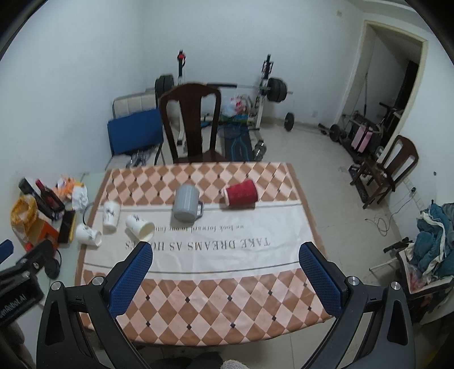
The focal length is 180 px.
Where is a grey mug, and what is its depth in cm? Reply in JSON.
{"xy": [186, 206], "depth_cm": 56.9}
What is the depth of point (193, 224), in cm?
61.1
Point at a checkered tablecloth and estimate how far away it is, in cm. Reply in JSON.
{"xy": [204, 301], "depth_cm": 44.8}
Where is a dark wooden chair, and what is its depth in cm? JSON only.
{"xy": [191, 122], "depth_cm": 113.8}
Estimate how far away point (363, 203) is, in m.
1.673
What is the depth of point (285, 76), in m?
1.928
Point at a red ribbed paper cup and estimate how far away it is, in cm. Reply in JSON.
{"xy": [242, 192], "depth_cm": 62.3}
